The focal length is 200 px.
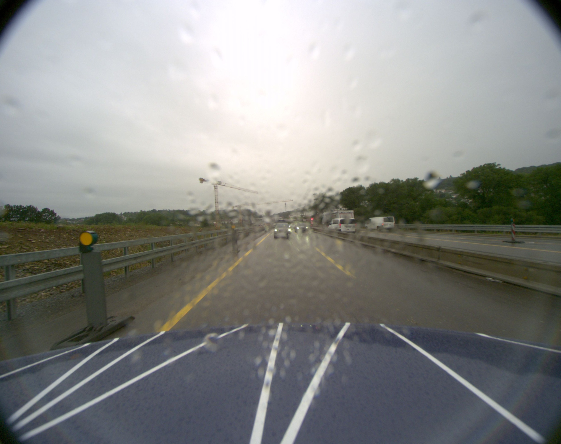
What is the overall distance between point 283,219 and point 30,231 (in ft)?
233

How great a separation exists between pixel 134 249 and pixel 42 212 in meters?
97.8

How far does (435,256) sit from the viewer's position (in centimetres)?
656

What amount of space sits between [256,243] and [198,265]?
8158mm

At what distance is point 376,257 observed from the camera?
890 centimetres

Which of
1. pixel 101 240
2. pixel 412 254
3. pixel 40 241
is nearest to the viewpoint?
pixel 412 254

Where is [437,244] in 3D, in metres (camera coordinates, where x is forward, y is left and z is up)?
(12.73, -10.21, -1.47)

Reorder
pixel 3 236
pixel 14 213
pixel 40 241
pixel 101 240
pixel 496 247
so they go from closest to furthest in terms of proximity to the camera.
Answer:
pixel 3 236 < pixel 40 241 < pixel 496 247 < pixel 101 240 < pixel 14 213

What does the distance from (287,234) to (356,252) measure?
10254mm

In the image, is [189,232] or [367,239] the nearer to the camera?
[367,239]

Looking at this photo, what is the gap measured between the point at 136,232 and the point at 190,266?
1178 cm

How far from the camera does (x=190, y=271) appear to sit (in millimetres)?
7324

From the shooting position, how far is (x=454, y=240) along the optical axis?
51.6 ft

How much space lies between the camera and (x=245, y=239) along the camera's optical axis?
20635mm

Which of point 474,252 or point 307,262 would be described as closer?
point 307,262

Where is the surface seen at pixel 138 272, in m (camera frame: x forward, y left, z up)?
(7.46, 5.37, -1.92)

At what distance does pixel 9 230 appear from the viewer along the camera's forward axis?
31.7 feet

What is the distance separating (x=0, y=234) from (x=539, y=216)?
131m

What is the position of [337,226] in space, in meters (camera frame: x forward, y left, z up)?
(20.98, -6.11, -0.48)

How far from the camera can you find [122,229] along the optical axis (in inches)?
640

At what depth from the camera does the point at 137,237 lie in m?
15.7

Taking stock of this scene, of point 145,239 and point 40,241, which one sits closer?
point 40,241

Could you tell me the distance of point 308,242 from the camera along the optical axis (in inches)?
614
